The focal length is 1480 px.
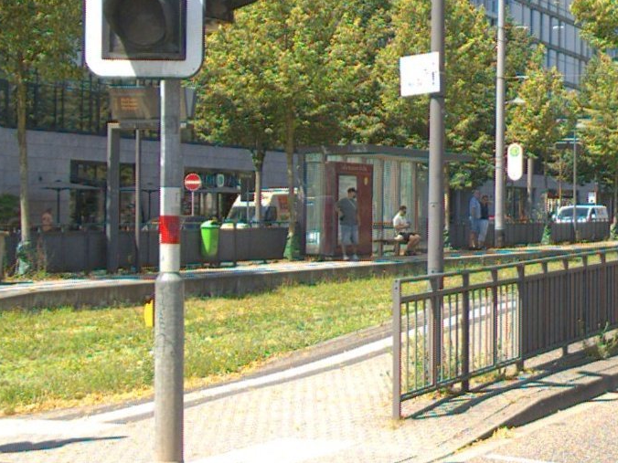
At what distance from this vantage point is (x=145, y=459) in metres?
9.65

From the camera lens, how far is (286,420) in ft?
37.8

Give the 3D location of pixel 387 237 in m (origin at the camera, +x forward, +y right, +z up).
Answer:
(37.82, 2.01, -0.16)

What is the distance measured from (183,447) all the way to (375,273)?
892 inches

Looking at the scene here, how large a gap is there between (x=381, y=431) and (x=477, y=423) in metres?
0.77

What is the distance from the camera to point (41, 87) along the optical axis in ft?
89.2

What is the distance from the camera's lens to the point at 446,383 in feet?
39.6

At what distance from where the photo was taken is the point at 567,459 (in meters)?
9.75

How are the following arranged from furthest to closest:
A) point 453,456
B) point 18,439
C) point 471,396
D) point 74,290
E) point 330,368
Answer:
point 74,290
point 330,368
point 471,396
point 18,439
point 453,456

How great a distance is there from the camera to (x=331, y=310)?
2462cm

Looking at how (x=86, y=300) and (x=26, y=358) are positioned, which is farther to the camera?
(x=86, y=300)

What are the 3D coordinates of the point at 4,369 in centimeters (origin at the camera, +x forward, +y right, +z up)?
(1529, -301, -132)

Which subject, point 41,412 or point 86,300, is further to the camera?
point 86,300

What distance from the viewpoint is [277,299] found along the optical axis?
2778 centimetres

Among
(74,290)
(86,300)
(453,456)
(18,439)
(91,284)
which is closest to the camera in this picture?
(453,456)

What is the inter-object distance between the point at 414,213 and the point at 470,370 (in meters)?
28.5

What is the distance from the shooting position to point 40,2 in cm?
2545

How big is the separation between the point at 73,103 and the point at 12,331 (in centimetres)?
780

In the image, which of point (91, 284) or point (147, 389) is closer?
point (147, 389)

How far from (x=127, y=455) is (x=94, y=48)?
1980cm

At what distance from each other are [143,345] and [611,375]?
6554mm

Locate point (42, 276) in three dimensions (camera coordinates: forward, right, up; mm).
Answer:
(25408, -4389, -715)

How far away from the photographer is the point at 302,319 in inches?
888
